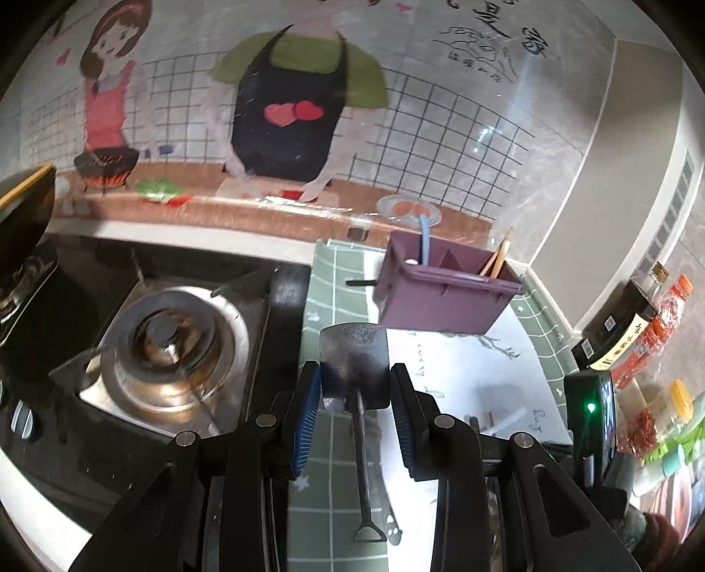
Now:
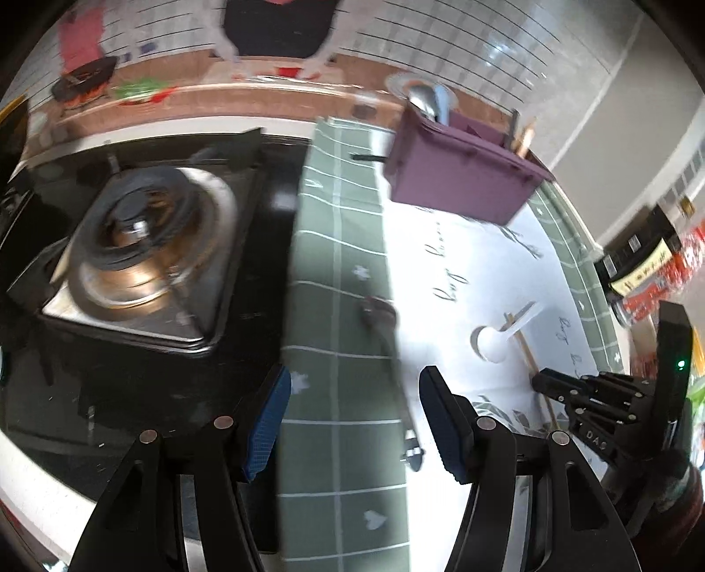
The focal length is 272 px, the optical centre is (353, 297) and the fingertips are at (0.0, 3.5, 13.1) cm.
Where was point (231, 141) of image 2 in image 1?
[245, 275]
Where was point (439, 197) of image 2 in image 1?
[421, 321]
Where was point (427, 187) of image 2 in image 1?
[410, 315]
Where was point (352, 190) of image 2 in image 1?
[346, 319]
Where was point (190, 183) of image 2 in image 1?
[209, 309]
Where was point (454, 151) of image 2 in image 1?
[433, 284]
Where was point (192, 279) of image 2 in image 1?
[216, 398]
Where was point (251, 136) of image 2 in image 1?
[262, 273]
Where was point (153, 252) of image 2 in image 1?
[185, 376]
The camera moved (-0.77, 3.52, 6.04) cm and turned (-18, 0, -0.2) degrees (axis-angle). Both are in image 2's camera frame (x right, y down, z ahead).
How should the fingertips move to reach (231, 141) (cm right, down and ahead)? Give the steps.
In image 1: (245, 275)
Lens distortion: too large to triangulate
Depth ≈ 19.8 cm
Right of the camera ≈ -11.0 cm
Down from the camera ≈ -14.2 cm
Offset = (right, down, depth) - fingertips = (-11.0, -14.2, 19.8) - (0.0, 3.5, 13.1) = (-11.0, -17.7, 6.7) cm
Between the fingers? no
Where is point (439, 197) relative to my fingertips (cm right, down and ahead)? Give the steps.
In image 1: (421, 321)
Lens distortion: too large to triangulate
Depth ≈ 28.0 cm
Right of the camera ≈ 9.7 cm
Down from the camera ≈ -11.2 cm
Offset = (right, down, depth) - fingertips = (9.7, -11.2, 28.0) - (0.0, 3.5, 13.1) = (9.7, -14.7, 14.9) cm
Between the fingers? no
